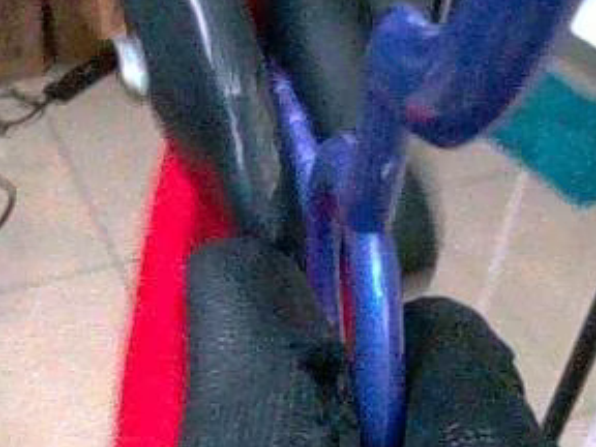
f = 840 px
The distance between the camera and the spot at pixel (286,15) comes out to 13.6 cm.
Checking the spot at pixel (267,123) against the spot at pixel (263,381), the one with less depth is the spot at pixel (263,381).
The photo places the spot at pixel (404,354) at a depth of 7.8 cm.
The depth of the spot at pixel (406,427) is 7.0 cm.
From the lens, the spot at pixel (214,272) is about 8.8 cm away.
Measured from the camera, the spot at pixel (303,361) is 7.2 cm away.
